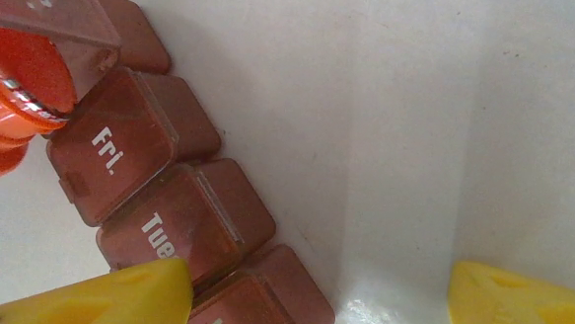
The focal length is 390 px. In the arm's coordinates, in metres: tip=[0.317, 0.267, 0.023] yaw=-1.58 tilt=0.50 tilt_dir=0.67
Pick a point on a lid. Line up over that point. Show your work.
Lid: pixel (116, 142)
Spot straight below the gripper: (332, 262)
Error right in the image ≈ -0.047 m
Error up in the image ≈ 0.033 m
Image right, in the arm's axes = (cos(yaw), sin(yaw)) = (cos(-1.58), sin(-1.58)) = (-0.009, -1.000)
Image up, in the arm's axes = (-sin(yaw), cos(yaw)) = (1.000, -0.009)
Move = error right × image right + error up × image up = -0.047 × (-0.009, -1.000) + 0.033 × (1.000, -0.009) = (0.033, 0.047) m
Goal = tip + move = (0.317, 0.267) + (0.033, 0.047) = (0.350, 0.314) m
Distance to move = √(0.033² + 0.047²) = 0.057 m
Lined up already (within 0.02 m)? 0.057 ≥ 0.02, so no
